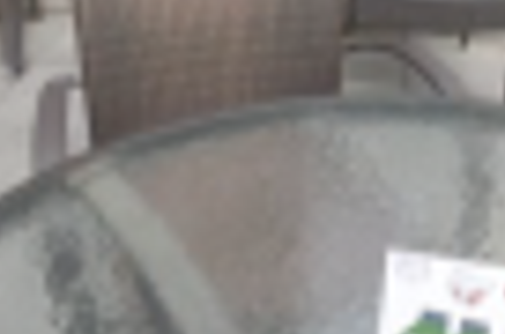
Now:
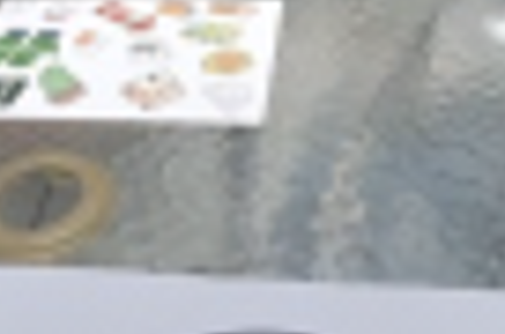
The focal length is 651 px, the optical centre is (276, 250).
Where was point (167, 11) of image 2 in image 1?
out of view
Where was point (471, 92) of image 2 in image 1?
out of view
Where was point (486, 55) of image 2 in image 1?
out of view
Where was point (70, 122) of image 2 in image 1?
out of view
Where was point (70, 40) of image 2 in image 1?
out of view
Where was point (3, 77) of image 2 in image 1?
out of view
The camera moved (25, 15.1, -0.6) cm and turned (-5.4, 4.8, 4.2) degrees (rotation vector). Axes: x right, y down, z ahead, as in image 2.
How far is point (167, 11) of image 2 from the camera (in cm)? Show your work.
Same point in image 1: out of view, so can't triangulate
Estimated depth ≈ 43.3 cm
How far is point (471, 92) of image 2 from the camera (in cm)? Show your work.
Same point in image 1: out of view, so can't triangulate
Estimated depth ≈ 37.7 cm
